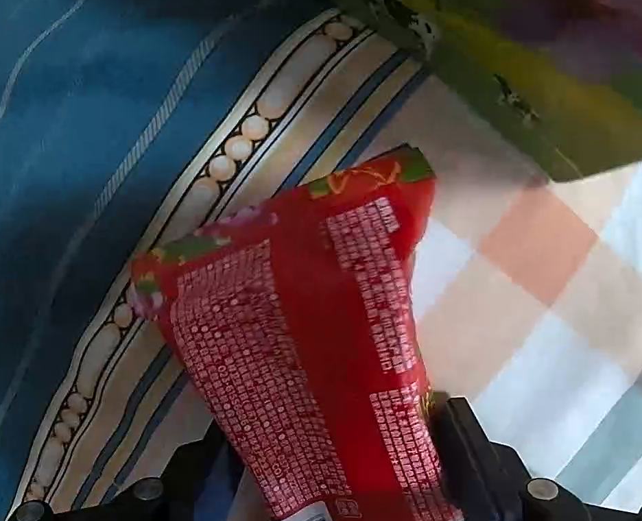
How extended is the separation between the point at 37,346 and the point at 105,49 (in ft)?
0.370

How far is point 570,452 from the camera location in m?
0.122

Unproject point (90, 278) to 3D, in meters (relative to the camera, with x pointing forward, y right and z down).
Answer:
(0.130, -0.079, 0.005)

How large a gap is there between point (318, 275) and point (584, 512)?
72mm

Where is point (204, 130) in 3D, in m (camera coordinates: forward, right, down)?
(0.125, -0.037, -0.041)

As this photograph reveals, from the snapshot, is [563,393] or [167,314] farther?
[563,393]

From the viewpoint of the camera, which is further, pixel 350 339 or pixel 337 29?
pixel 337 29

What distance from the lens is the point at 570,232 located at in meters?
0.121

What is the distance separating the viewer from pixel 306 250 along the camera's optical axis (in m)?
0.085

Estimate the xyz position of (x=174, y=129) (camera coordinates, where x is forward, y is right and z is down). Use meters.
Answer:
(0.126, -0.047, -0.043)

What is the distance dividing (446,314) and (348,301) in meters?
0.054

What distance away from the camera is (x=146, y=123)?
127 millimetres

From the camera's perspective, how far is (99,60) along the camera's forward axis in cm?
12.8

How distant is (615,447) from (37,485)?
9.34 inches

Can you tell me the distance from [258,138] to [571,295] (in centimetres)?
11.2

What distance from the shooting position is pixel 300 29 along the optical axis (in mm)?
121

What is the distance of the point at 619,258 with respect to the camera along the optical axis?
12.1 centimetres

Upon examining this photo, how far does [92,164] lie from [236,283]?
0.276ft

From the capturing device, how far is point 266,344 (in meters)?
0.088

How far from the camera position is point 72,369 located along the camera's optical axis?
131mm

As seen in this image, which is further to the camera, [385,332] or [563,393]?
[563,393]
